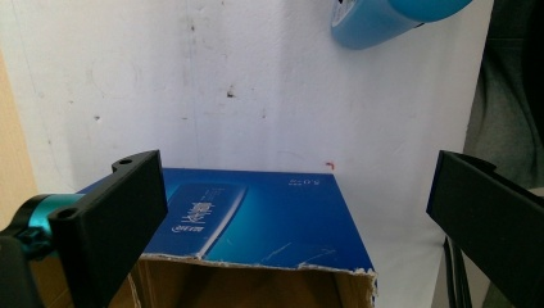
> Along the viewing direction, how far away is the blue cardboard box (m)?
0.189
